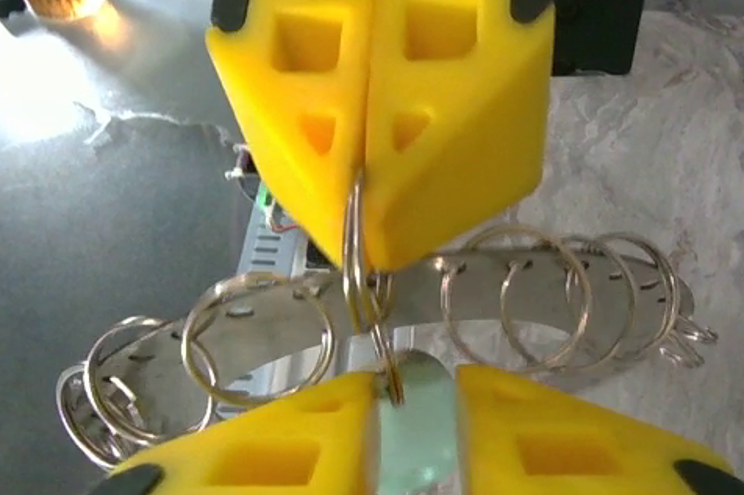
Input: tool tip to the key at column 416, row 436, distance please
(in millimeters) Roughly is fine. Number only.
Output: 7
